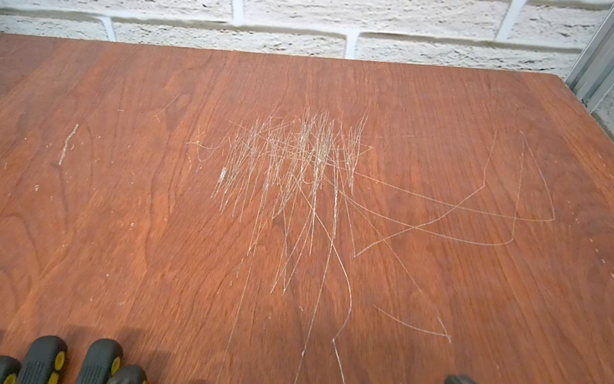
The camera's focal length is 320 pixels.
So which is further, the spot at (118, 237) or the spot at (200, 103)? The spot at (200, 103).
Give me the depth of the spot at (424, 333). ~0.178 metres.
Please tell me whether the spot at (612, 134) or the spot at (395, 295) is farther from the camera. The spot at (612, 134).
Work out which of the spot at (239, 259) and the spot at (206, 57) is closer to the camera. The spot at (239, 259).
